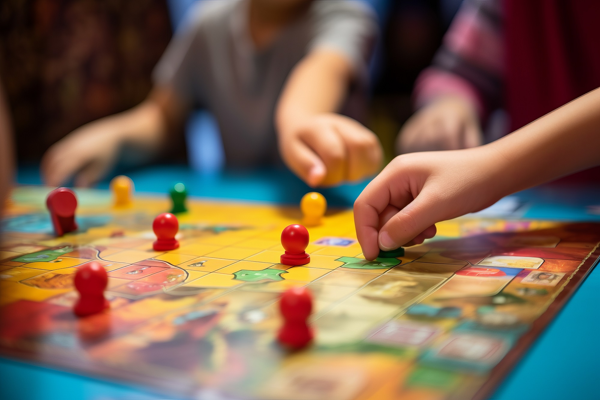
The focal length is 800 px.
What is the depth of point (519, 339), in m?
0.410
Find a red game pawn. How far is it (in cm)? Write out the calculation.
Pixel: (295, 318)
Opposite edges: (294, 349), (297, 287)
Apparent span = sqrt((297 - 294)^2 + (349 - 287)^2) = 62 px
Real span ≈ 3.2 cm
Distance = focal length * real span / apparent span = 800 * 3.2 / 62 = 41.3 cm
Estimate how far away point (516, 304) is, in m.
0.446
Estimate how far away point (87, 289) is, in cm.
45.9
